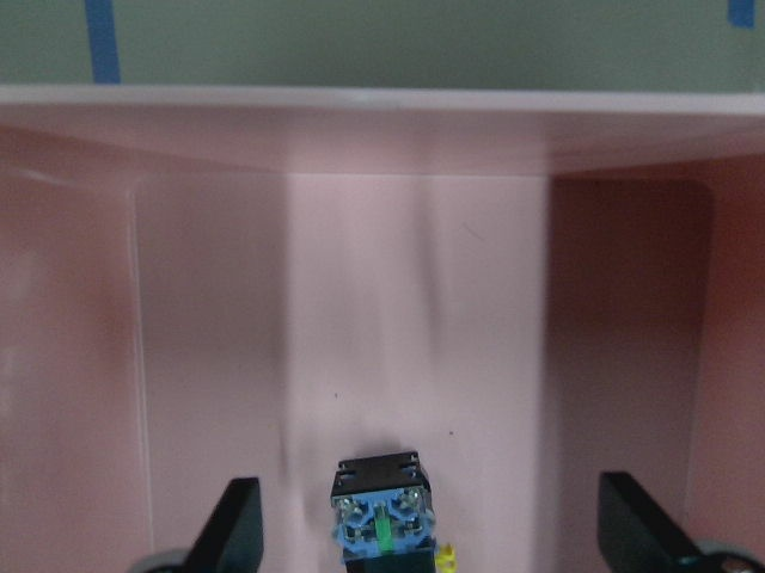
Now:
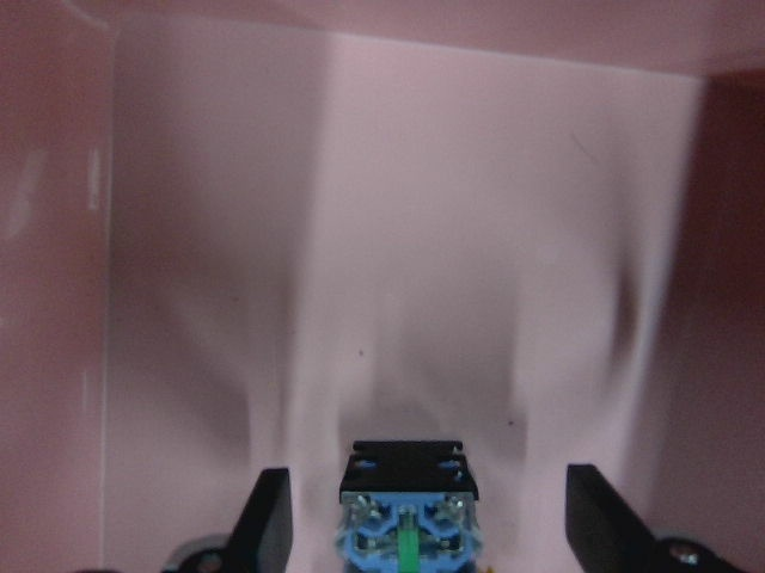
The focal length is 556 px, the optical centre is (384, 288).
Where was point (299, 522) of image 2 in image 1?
[304, 527]
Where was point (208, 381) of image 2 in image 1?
[225, 430]
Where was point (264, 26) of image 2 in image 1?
[240, 174]
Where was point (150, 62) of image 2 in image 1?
[160, 207]
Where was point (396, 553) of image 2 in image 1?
[375, 536]
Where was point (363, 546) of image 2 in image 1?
[352, 535]
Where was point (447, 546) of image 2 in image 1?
[411, 527]
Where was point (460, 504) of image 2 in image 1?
[416, 495]
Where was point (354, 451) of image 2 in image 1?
[339, 468]
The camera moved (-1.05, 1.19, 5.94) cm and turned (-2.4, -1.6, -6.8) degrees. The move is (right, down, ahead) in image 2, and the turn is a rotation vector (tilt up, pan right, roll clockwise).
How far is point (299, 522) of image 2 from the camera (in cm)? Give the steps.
Match in image 1: (304, 527)
Lens distortion: small
Corrected for the turn = (304, 527) rotated by (2.4, 1.6, 6.8) degrees = (295, 489)
Shift in y = 489 − 522 = -33 px
Pixels from centre = 489 − 288 = 201 px
Depth = (focal length × move down − pixels from centre × move ahead) / shift = (556 × 1.19 − 201 × 5.94) / (-33) = (661.64 − 1193.94) / (-33) = -532.3 / (-33) = 16.1 cm
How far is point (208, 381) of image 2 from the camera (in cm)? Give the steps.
Match in image 1: (225, 430)
Lens distortion: small
Corrected for the turn = (225, 430) rotated by (2.4, 1.6, 6.8) degrees = (229, 386)
Shift in x = 229 − 208 = 21 px
Pixels from centre = 229 − 384 = -155 px
Depth = (focal length × move right − pixels from centre × move ahead) / shift = (556 × (-1.05) − (-155) × 5.94) / 21 = (-583.8 − (-920.7)) / 21 = 336.9 / 21 = 16.0 cm
